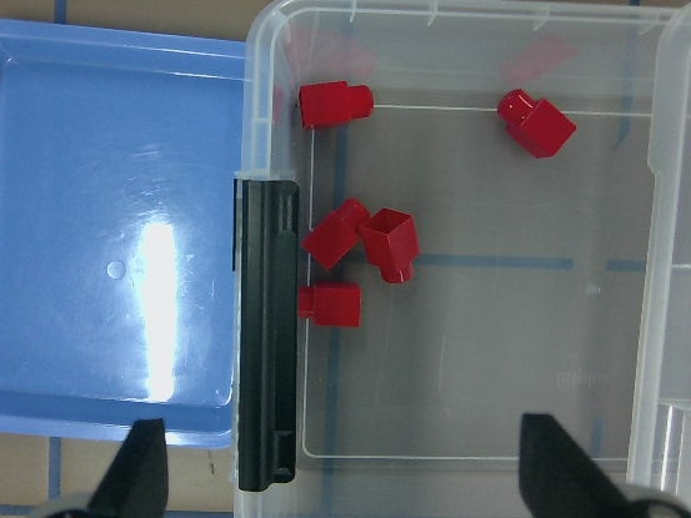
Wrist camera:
The off-center distance of the shallow blue tray seen at x=103, y=231 from the gripper centerline is 18 cm to the left.
Projected onto the approach axis, the distance from the fingertips to the shallow blue tray seen at x=103, y=231 comes to 33 cm.
